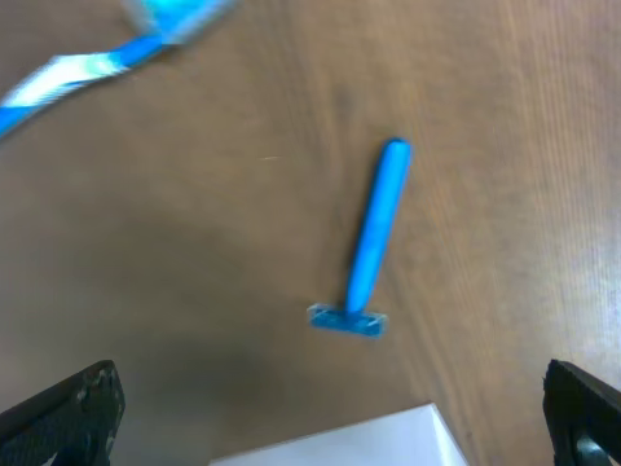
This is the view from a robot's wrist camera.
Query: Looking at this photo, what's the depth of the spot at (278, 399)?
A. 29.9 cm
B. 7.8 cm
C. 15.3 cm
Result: A. 29.9 cm
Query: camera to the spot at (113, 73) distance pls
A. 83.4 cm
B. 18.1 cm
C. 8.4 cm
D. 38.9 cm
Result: B. 18.1 cm
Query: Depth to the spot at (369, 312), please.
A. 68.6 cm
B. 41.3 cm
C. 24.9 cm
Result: C. 24.9 cm
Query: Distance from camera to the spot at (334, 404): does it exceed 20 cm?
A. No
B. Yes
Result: B. Yes
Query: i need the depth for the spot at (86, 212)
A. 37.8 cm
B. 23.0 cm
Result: B. 23.0 cm
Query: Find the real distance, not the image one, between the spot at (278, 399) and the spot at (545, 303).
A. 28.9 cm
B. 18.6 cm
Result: B. 18.6 cm
